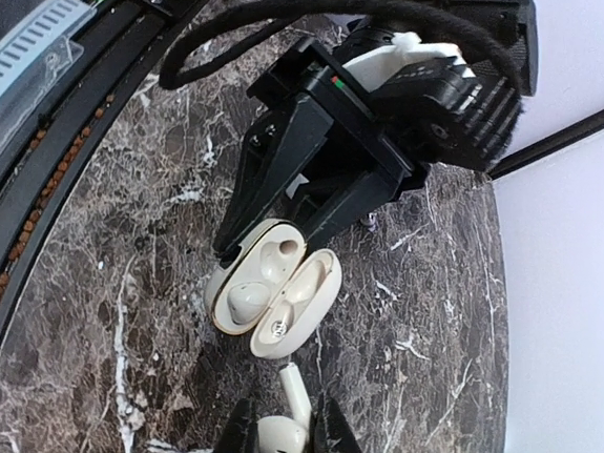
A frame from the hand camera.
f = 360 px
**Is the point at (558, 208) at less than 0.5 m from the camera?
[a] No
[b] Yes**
a

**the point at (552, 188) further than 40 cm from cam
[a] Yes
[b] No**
a

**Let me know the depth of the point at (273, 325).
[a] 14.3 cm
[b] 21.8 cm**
a

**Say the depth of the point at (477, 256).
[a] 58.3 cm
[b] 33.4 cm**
a

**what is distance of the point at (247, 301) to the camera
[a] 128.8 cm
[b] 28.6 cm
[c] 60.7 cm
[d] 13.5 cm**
d

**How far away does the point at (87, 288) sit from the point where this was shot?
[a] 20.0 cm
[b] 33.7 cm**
a

